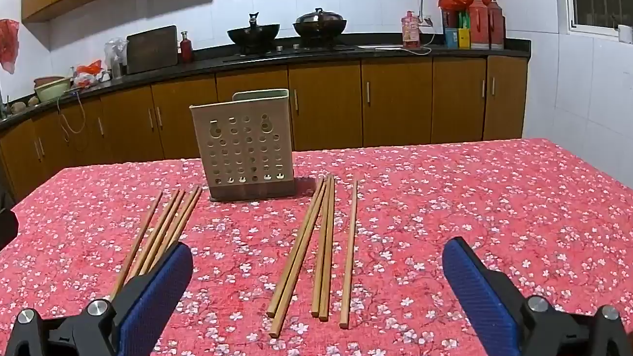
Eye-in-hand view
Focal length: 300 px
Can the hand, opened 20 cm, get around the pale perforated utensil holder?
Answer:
yes
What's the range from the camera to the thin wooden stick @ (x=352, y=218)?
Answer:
35.5 cm
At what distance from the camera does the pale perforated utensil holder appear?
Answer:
38.6 cm
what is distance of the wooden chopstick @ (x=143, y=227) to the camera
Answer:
32.7 cm
